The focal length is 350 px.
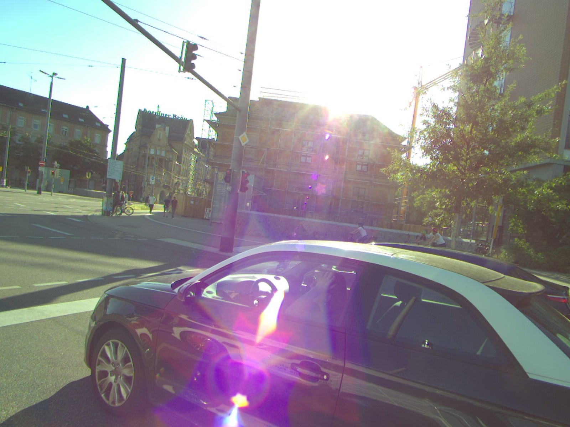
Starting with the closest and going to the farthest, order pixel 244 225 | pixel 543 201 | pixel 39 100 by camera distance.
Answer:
pixel 543 201
pixel 244 225
pixel 39 100

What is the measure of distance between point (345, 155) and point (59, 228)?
28862mm

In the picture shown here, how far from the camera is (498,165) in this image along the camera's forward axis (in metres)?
8.60

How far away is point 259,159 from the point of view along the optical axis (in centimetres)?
3848

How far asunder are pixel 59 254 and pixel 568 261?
26.2 meters

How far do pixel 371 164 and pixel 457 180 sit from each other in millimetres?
29719

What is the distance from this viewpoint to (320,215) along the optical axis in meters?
34.2

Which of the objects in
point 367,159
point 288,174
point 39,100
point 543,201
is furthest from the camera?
point 39,100

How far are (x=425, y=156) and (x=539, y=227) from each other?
1994 cm

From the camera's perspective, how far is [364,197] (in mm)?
37992

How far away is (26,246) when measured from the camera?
9412 mm

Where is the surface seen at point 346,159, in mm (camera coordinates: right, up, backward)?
(6584, 5460, -37128)

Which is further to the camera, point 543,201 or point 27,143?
point 27,143

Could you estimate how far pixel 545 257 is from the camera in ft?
70.4

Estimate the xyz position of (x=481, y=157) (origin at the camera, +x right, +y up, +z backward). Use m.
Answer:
(4.85, 1.33, -8.52)

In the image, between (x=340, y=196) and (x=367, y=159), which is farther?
(x=367, y=159)

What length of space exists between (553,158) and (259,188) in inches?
987

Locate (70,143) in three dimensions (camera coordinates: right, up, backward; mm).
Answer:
(-43925, 13780, -74172)

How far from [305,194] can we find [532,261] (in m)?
20.8

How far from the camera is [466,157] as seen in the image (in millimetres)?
9267

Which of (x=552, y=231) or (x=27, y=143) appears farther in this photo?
(x=27, y=143)

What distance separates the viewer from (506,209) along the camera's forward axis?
30.8 m

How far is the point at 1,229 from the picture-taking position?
1210 centimetres
